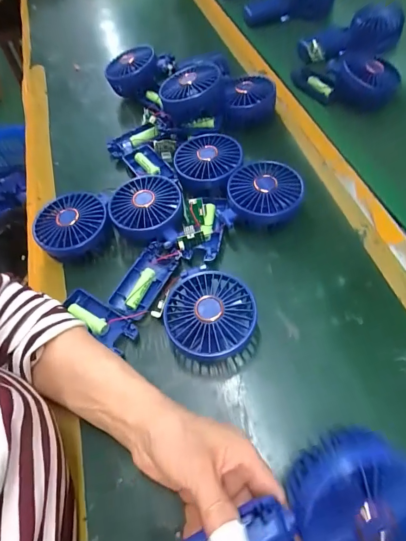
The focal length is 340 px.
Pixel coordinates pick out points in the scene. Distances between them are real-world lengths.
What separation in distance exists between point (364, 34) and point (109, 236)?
0.564 metres

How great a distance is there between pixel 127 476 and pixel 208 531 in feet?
0.361

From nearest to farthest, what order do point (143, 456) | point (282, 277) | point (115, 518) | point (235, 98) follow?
1. point (143, 456)
2. point (115, 518)
3. point (282, 277)
4. point (235, 98)

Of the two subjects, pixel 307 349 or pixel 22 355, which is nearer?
pixel 22 355

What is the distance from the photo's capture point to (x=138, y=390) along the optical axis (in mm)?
265

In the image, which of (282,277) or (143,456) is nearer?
(143,456)

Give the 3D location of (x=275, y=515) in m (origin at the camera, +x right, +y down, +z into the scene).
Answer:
(0.046, 0.154, 0.214)

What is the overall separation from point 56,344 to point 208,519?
0.178m

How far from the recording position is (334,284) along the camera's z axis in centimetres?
36.0

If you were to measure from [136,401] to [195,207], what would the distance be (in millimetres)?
227

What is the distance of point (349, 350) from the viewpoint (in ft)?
1.068

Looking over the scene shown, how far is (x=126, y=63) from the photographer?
546mm

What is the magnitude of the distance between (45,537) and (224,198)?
35.9 cm

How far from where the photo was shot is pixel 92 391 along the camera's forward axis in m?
0.273

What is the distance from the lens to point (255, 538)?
0.674 feet

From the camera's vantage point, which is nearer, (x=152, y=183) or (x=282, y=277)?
(x=282, y=277)

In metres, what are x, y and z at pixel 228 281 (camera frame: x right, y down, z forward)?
(0.025, 0.011, 0.332)

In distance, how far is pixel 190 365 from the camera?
0.337 meters

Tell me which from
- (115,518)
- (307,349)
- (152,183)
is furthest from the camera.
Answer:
(152,183)

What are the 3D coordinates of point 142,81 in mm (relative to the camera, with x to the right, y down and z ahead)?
(-99, -313, 564)

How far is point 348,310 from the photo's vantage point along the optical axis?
0.343 meters

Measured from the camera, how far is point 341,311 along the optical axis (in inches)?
13.52

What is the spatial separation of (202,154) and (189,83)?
4.30 inches
